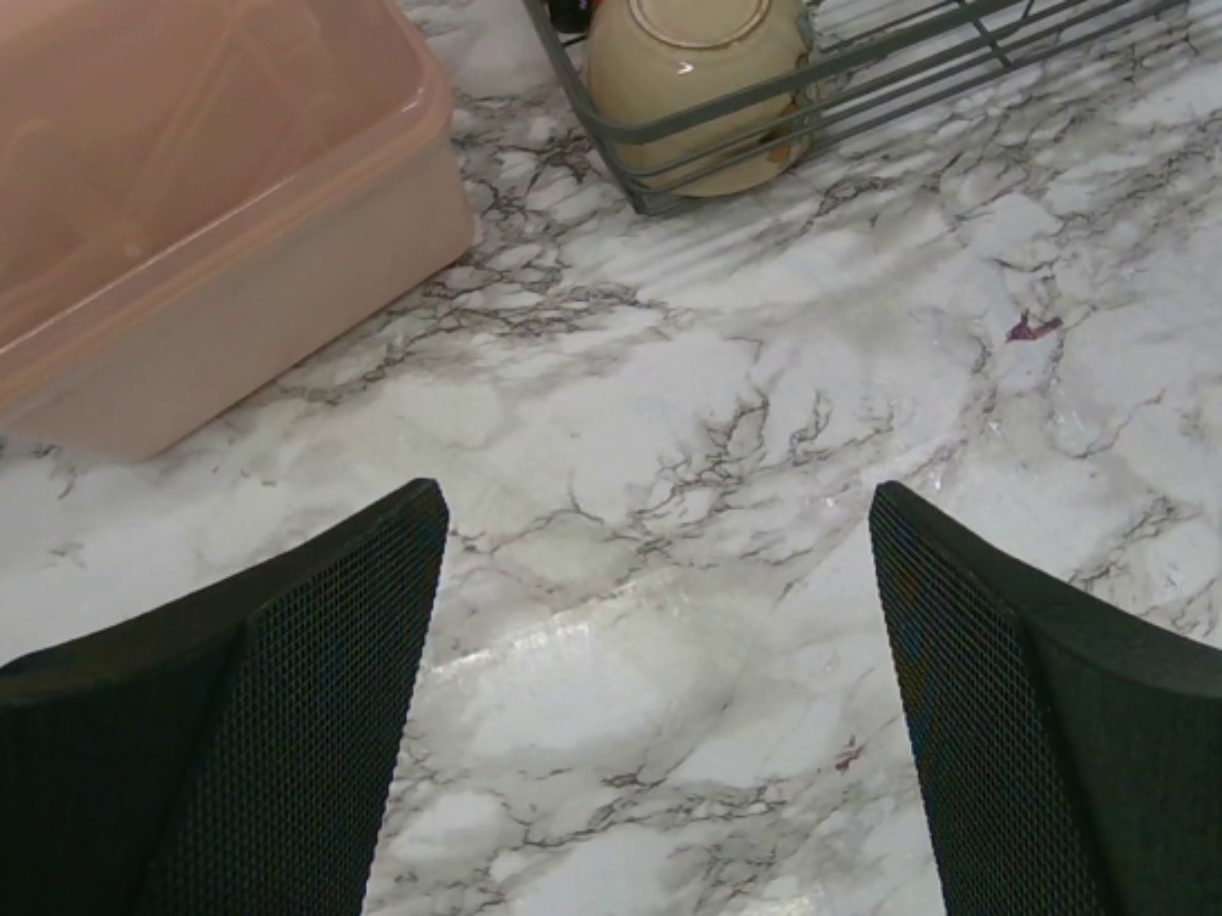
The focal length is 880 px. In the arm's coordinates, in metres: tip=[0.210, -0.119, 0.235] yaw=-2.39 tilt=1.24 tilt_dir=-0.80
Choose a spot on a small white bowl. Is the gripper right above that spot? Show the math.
Small white bowl: at (700, 23)
Spot straight below the gripper: (702, 629)
Gap right in the picture ~ 0.003 m
Gap up in the picture ~ 0.227 m
Picture right, in the arm's axes = (cos(yaw), sin(yaw)) = (cos(-2.39), sin(-2.39)) = (-0.731, -0.683)
Picture up, in the arm's axes = (-sin(yaw), cos(yaw)) = (0.683, -0.731)
Move = gap right * picture right + gap up * picture up = 0.003 * (-0.731, -0.683) + 0.227 * (0.683, -0.731) = (0.153, -0.168) m
Goal = tip + move = (0.210, -0.119) + (0.153, -0.168) = (0.363, -0.287) m
Length of the move = sqrt(0.153**2 + (-0.168)**2) = 0.227 m
Lined up (within 0.02 m)? 0.227 >= 0.02, so no
